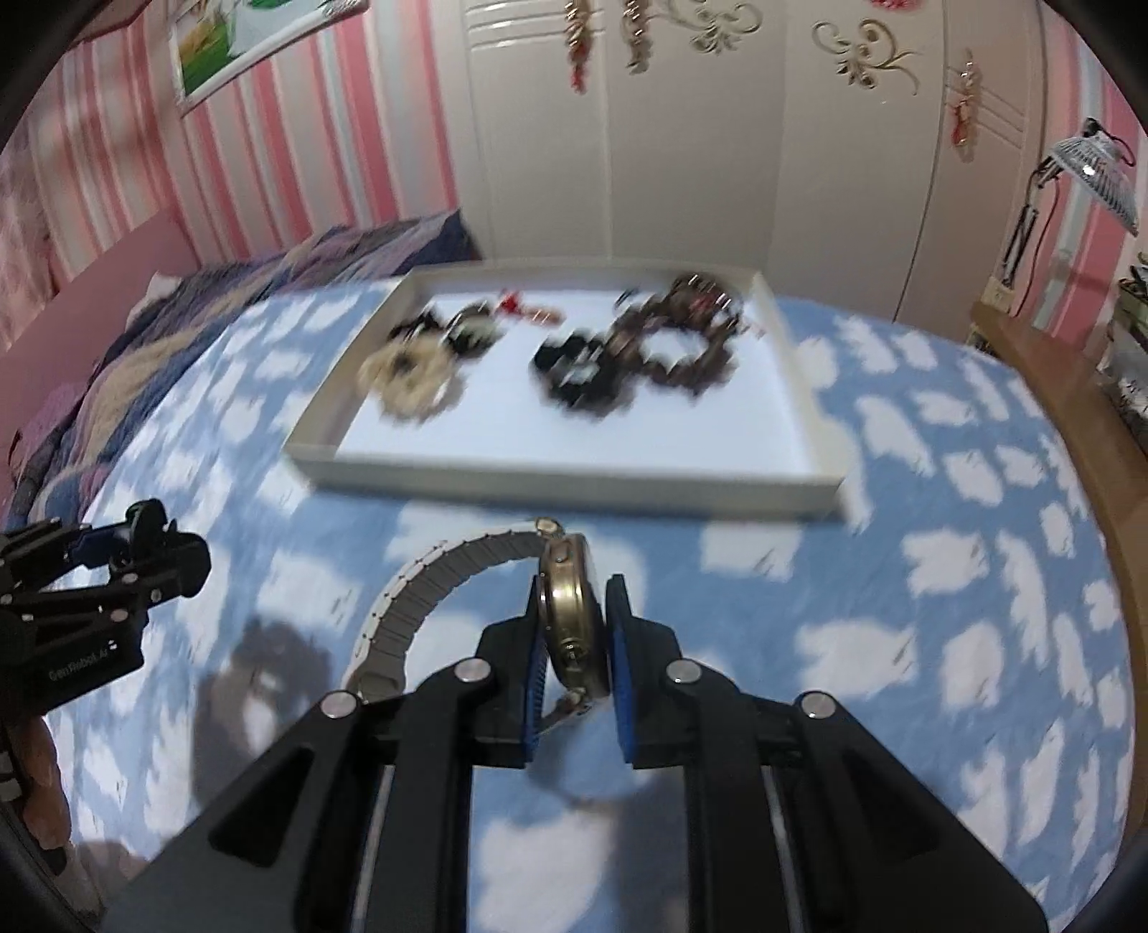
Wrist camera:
width of the black scrunchie located at (583, 377)? Reply in plain English. -> It's about 4.7 cm across.
The black scrunchie located at (583, 377) is how far from the camera? Reply in plain English. -> About 29.4 cm.
Looking at this photo, what's the depth of the white wardrobe? Reply in plain English. -> The depth is 70.1 cm.
